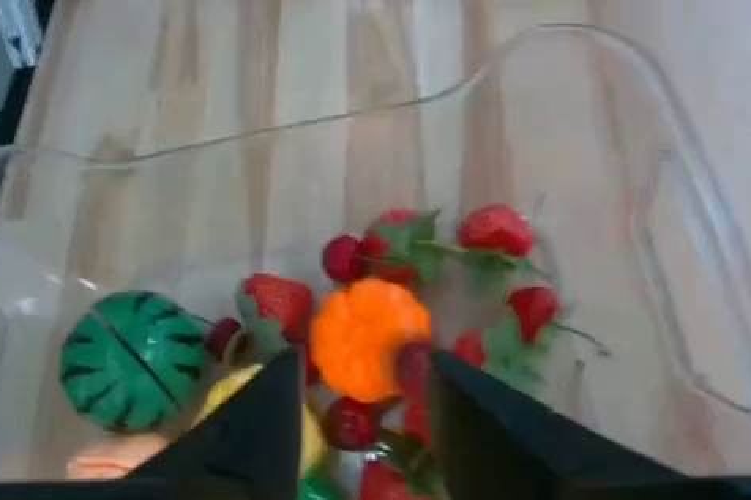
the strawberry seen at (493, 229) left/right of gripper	Right.
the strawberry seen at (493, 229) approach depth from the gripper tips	11.8 cm.
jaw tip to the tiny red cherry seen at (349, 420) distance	10.8 cm.
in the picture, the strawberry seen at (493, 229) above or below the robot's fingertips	Above.
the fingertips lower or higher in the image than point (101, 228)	Lower.
